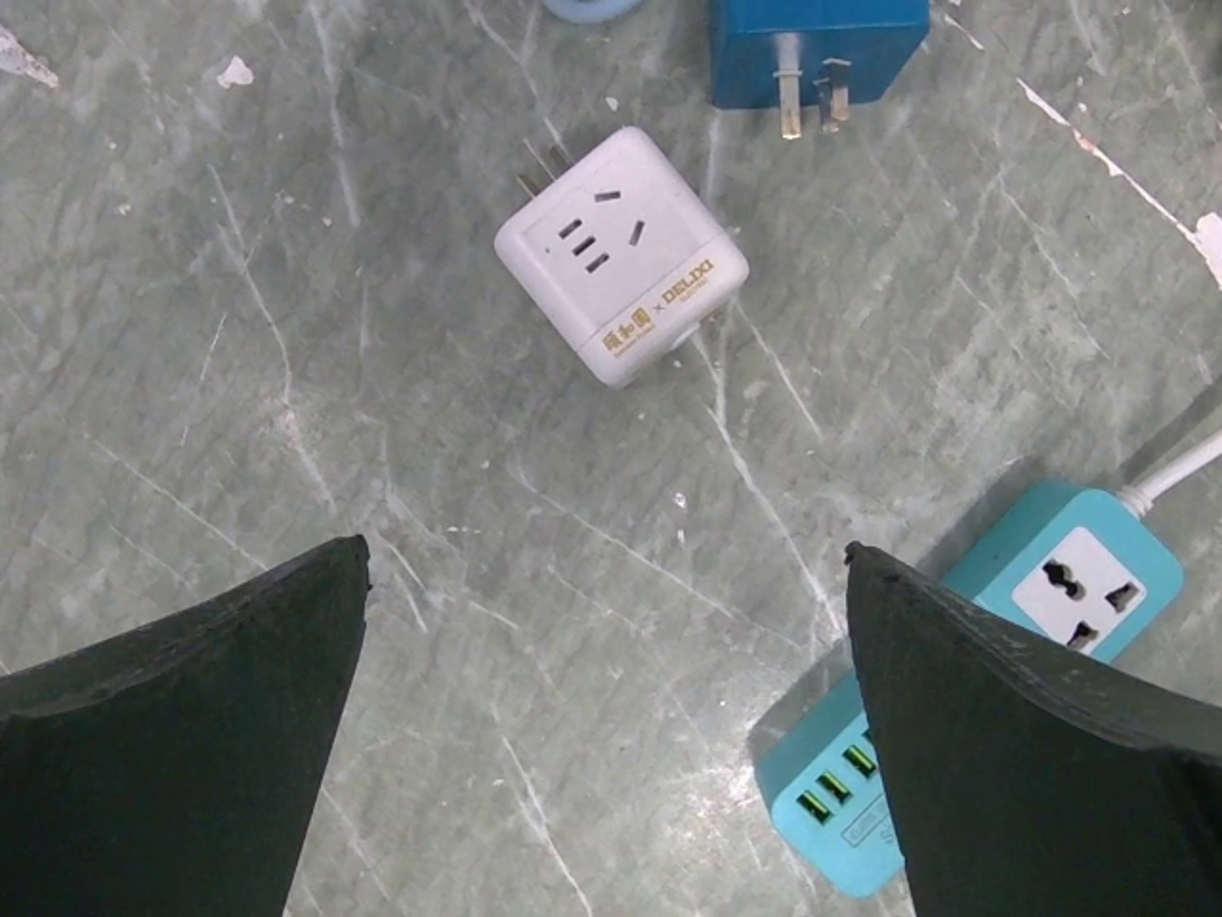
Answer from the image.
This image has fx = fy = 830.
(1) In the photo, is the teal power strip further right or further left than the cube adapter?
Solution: right
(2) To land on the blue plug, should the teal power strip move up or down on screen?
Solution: up
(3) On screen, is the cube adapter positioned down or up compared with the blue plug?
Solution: down
